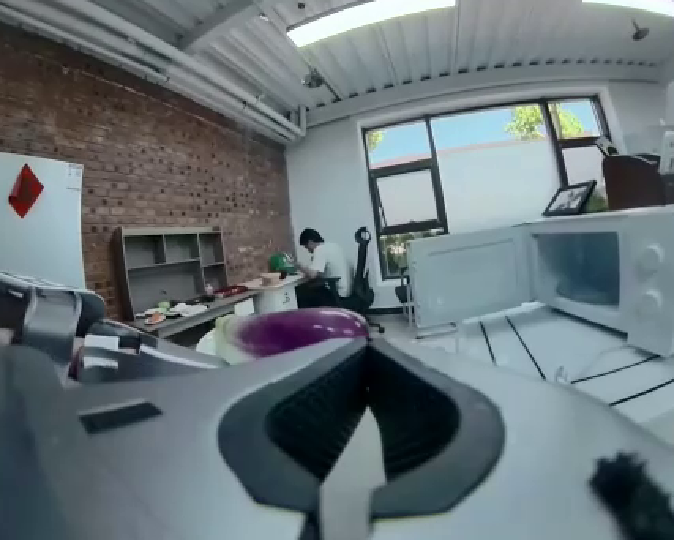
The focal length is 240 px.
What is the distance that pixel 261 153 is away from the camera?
9.101ft

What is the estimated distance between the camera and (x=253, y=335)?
7.48 inches

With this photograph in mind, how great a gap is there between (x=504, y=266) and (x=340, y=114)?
3061 mm

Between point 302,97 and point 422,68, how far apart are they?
5.138 ft

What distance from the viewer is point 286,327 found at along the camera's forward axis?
0.185 m

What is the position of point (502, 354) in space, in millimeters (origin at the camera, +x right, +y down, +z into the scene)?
(327, 187, 414)

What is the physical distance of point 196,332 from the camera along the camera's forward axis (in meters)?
1.902

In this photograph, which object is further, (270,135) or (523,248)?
(270,135)

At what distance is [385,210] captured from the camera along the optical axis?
124.29 inches

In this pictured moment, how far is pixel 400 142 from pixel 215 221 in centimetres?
251.4

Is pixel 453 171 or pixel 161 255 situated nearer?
pixel 161 255

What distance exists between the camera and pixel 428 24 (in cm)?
131.9

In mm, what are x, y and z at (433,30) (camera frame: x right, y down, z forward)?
(835, -2195, 1391)

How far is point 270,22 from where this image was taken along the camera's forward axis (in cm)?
131.5

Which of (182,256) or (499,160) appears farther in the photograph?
(499,160)

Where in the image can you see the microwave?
(629,264)

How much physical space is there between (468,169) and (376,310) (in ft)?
7.229

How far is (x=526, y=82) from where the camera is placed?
1.763 m
